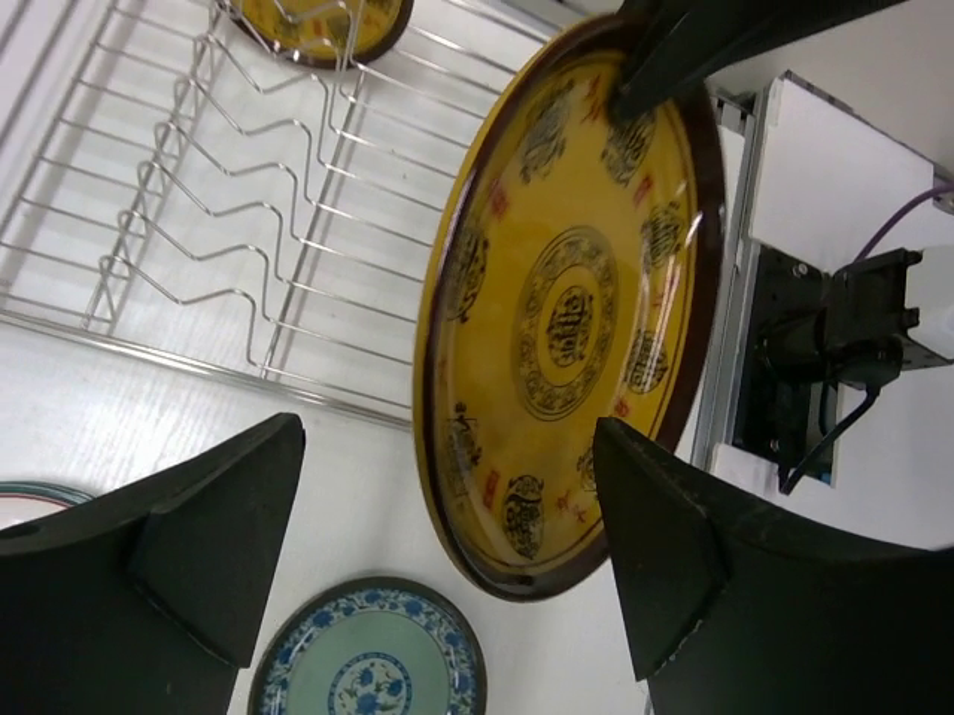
Question: Compared with the jaws, is the yellow plate at pixel (319,36) on the left or the right?
Answer: left

Question: Is the gripper currently to the right of the blue-patterned plate at pixel (379,647), so that it must move left? Return a boolean.
Answer: true

Question: how far forward must the claw go to be level with the blue-patterned plate at pixel (379,647)
In centimetres, please.
Answer: 1.6 cm

